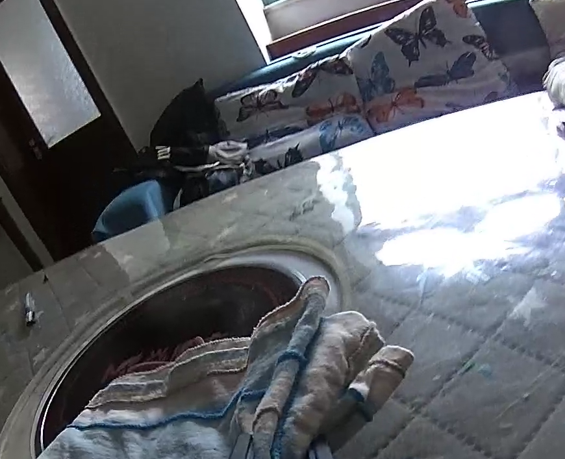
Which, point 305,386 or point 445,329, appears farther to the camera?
point 445,329

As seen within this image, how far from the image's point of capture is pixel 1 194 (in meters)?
2.548

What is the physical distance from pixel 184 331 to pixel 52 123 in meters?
2.792

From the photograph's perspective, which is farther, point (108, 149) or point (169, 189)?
point (108, 149)

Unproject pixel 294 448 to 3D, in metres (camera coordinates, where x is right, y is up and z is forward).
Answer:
(0.003, -0.054, 0.111)

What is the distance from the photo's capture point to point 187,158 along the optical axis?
172.8 cm

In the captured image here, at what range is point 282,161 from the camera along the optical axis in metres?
1.766

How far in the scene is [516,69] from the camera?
1.727 meters

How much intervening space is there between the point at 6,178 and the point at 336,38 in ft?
6.475

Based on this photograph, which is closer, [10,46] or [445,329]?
[445,329]

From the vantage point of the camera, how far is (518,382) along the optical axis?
0.605 feet

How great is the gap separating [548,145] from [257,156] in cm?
147.4

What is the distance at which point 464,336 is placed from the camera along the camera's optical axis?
226mm

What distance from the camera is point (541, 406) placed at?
0.168 m

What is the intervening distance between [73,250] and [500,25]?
8.556 feet

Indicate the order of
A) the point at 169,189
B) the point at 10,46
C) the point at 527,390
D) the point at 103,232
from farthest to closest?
the point at 10,46
the point at 169,189
the point at 103,232
the point at 527,390

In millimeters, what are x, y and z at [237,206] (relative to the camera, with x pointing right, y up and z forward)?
(-52, 27, 562)

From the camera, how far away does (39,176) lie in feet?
8.931

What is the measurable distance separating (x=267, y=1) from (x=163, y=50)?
33.75 inches

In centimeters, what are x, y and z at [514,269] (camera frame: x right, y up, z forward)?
(13.4, -1.8, 25.6)

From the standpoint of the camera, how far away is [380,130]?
5.682 ft

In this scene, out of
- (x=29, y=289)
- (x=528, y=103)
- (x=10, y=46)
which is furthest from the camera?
(x=10, y=46)

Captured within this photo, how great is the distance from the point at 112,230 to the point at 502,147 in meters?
1.379
